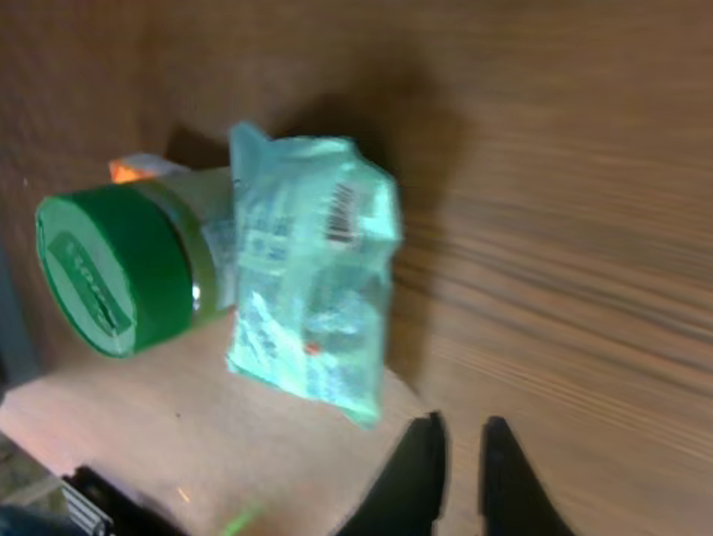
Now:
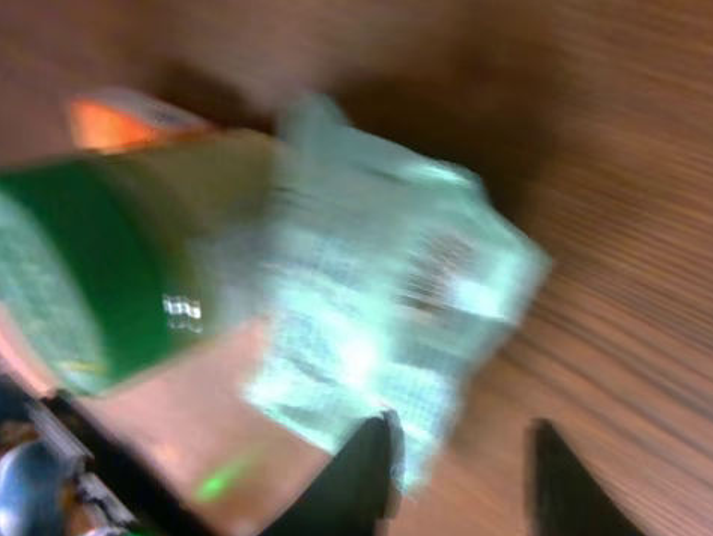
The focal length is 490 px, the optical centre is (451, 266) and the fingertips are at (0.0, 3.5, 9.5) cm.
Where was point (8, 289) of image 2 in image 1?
[65, 292]
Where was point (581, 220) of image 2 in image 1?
[438, 168]
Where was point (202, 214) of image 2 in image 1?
[201, 210]
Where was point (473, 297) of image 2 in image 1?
[368, 226]
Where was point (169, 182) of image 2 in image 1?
[175, 193]
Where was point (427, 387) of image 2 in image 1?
[357, 307]
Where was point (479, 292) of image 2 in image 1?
[371, 223]
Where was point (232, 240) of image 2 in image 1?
[218, 232]
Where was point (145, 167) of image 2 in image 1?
[162, 184]
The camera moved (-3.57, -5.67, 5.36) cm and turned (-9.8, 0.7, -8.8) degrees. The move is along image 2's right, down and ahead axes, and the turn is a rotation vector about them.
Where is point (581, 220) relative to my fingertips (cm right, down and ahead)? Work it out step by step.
Match in image 1: (438, 168)
Lens distortion: small
Without the rotation = (438, 168) rotated by (9.8, -0.7, 8.8) degrees = (454, 76)
Shift in y = 76 − 220 = -144 px
Pixels from centre = 76 − 266 = -190 px
Depth = (focal length × move down − pixels from centre × move ahead) / shift = (490 × (-5.67) − (-190) × 5.36) / (-144) = (-2778.3 − (-1018.4)) / (-144) = -1759.9 / (-144) = 12.2 cm
Right of the camera = (x − centre x) × depth / focal length = (581 − 451) × 12.2 / 490 = 3.2 cm
Down from the camera = (y − centre y) × depth / focal length = (220 − 266) × 12.2 / 490 = -1.1 cm
From the fingertips = (right, down, depth) − fingertips = (3.2, -1.1, 12.2) − (0.0, 3.5, 9.5) = (3.2, -4.6, 2.7) cm
Is that point where the fingertips would close? no
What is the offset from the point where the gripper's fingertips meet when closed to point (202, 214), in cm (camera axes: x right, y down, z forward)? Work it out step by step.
Match in image 1: (201, 210)
Lens distortion: small
Without the rotation = (201, 210) rotated by (9.8, -0.7, 8.8) degrees = (201, 82)
Shift in y = 82 − 214 = -132 px
Pixels from centre = 82 − 266 = -184 px
Depth = (focal length × move down − pixels from centre × move ahead) / shift = (490 × (-5.67) − (-184) × 5.36) / (-132) = (-2778.3 − (-986.24)) / (-132) = -1792.06 / (-132) = 13.6 cm
Right of the camera = (x − centre x) × depth / focal length = (202 − 451) × 13.6 / 490 = -6.9 cm
Down from the camera = (y − centre y) × depth / focal length = (214 − 266) × 13.6 / 490 = -1.4 cm
From the fingertips = (right, down, depth) − fingertips = (-6.9, -1.4, 13.6) − (0.0, 3.5, 9.5) = (-6.9, -4.9, 4.1) cm
Is that point where the fingertips would close? no
